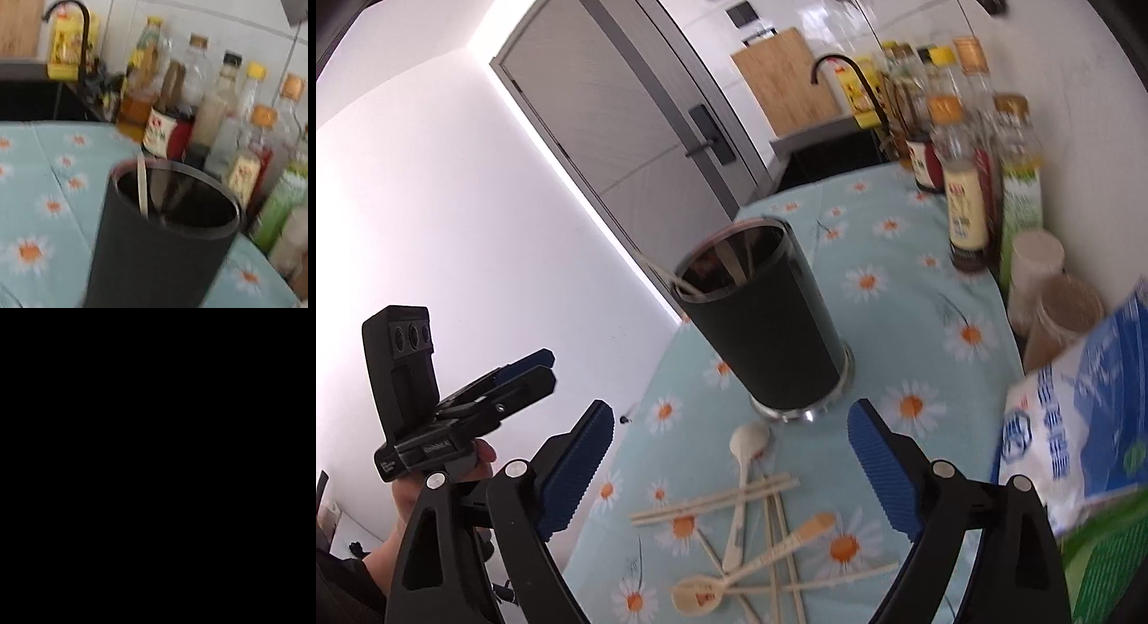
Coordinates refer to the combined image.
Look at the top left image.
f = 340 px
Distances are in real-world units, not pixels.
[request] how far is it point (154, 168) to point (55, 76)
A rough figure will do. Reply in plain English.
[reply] About 90 centimetres, straight-line.
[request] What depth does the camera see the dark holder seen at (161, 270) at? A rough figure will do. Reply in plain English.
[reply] The depth is 22 centimetres.
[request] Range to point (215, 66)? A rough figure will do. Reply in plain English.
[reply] Approximately 67 centimetres.
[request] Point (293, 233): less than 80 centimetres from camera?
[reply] yes
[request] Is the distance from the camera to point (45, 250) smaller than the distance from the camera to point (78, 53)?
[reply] yes
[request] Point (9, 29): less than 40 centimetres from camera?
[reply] no
